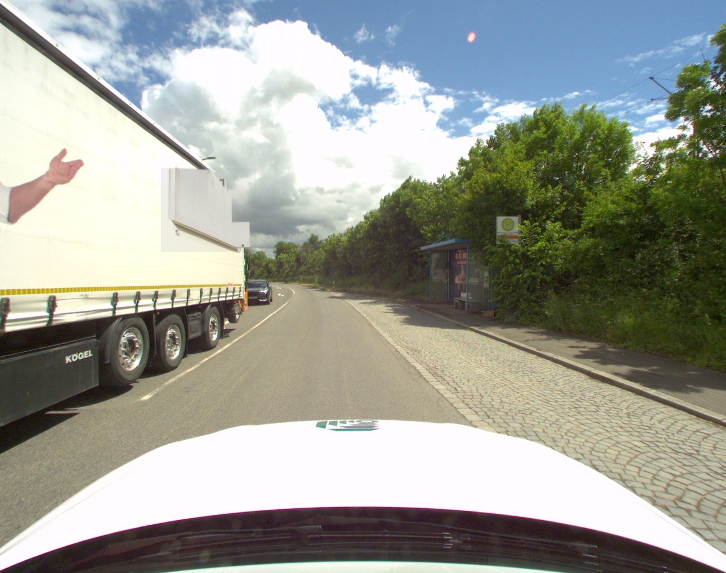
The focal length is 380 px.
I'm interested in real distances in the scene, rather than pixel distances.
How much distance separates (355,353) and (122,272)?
175 inches

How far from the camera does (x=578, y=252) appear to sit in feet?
34.7

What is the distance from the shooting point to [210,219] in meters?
8.01

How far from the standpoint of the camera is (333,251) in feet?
180

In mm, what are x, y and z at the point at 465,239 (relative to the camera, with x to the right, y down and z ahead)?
(3834, -1752, 14641)

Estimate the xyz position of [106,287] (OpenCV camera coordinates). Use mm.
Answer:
(-3136, 6, 4485)

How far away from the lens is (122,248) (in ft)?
15.9

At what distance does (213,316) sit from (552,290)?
968 centimetres

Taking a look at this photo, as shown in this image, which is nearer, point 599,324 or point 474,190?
point 599,324

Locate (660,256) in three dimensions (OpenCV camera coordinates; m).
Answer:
(7.03, -0.71, 9.50)

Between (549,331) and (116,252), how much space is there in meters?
9.86

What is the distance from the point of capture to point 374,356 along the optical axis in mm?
7335

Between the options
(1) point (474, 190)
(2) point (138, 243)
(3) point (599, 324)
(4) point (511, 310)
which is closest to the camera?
(2) point (138, 243)

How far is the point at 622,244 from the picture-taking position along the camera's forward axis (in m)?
10.1

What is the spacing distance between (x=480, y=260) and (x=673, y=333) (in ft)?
23.2

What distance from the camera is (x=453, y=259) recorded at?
19.2 meters

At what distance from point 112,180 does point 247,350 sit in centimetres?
459

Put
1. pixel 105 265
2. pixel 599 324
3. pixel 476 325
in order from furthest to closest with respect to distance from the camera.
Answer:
1. pixel 476 325
2. pixel 599 324
3. pixel 105 265

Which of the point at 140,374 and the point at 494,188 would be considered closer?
the point at 140,374

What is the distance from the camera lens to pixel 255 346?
28.9 ft

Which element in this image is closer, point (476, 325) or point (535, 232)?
point (476, 325)

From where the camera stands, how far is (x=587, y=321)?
988cm

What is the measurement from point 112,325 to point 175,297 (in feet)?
5.26
